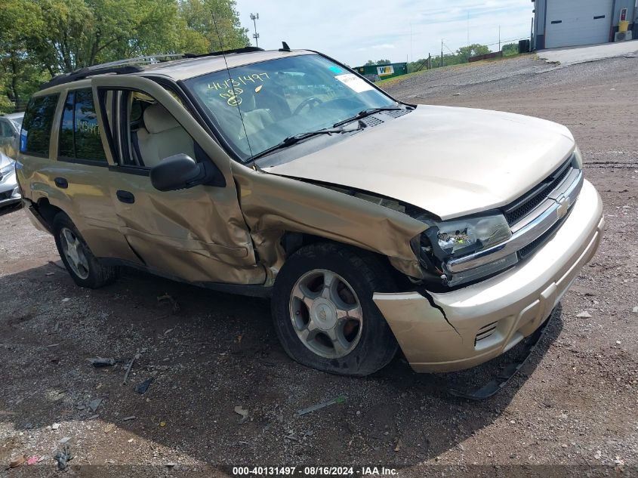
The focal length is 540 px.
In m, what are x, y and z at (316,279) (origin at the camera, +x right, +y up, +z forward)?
(-0.01, -0.24, 3.18)

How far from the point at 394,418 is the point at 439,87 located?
774 inches

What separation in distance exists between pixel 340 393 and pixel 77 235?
10.1 ft

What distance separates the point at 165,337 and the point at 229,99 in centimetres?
185

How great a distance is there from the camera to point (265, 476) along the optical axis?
2.61m

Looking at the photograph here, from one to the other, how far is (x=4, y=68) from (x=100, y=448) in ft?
106

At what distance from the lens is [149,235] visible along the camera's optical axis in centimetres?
390

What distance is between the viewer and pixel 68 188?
180 inches

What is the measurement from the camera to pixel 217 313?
171 inches

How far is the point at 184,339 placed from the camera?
13.2 ft

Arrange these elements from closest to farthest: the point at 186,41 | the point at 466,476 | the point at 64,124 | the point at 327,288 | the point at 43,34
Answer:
the point at 466,476 < the point at 327,288 < the point at 64,124 < the point at 43,34 < the point at 186,41

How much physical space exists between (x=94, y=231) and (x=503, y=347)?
134 inches

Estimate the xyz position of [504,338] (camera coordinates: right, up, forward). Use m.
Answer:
(0.92, -0.50, 2.68)

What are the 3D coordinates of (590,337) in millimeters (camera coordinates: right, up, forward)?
(1689, -614, 3342)

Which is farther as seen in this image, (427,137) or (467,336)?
(427,137)

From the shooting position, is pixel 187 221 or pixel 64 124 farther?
pixel 64 124

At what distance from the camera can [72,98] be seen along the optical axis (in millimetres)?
4504

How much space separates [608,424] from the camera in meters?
2.62

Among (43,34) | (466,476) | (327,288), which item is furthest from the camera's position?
(43,34)

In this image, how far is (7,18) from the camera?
1052 inches

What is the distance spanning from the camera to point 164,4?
37.7 m

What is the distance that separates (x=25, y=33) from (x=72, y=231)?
28.7 meters

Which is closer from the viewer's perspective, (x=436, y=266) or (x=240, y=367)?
(x=436, y=266)
